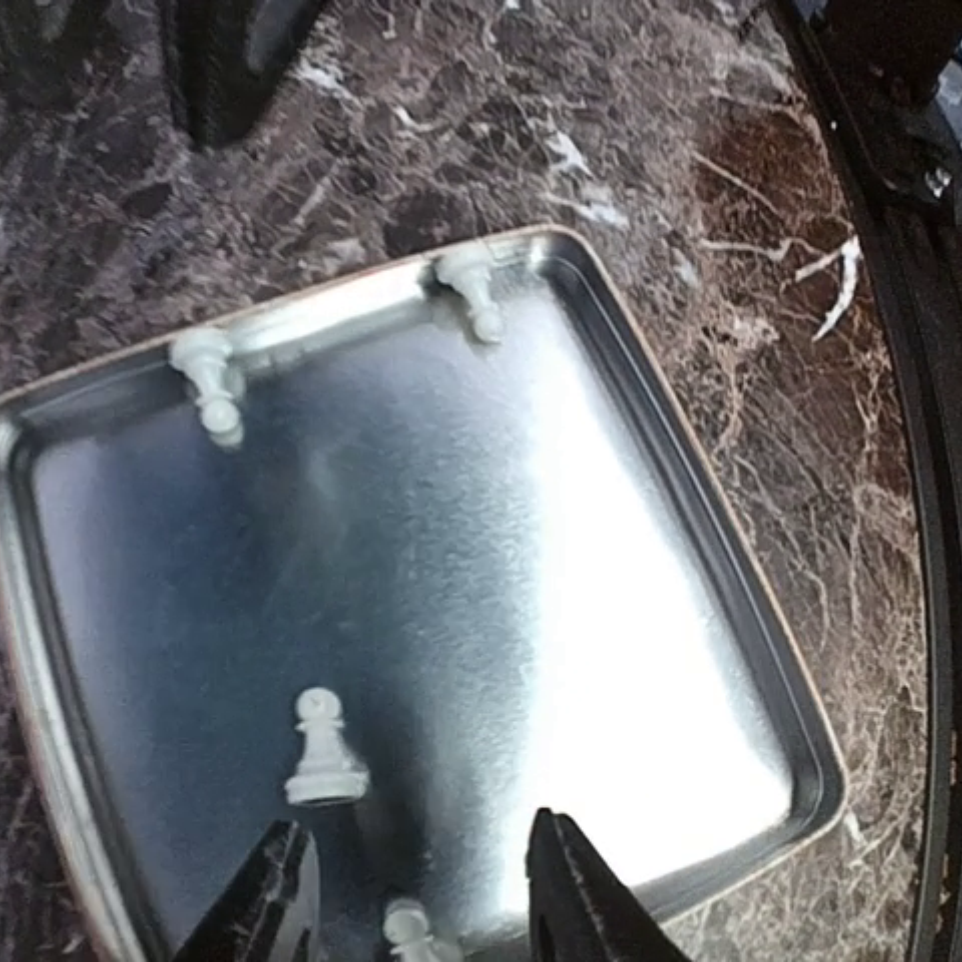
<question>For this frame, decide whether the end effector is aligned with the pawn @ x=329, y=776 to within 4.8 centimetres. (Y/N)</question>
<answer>Y.</answer>
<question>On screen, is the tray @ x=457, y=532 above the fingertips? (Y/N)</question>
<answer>Y.</answer>
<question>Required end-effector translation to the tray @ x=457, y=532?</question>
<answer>I'd say 1 centimetre right, 1 centimetre up and 8 centimetres forward.</answer>
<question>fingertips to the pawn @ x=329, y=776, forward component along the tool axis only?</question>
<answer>4 centimetres along the approach axis.</answer>
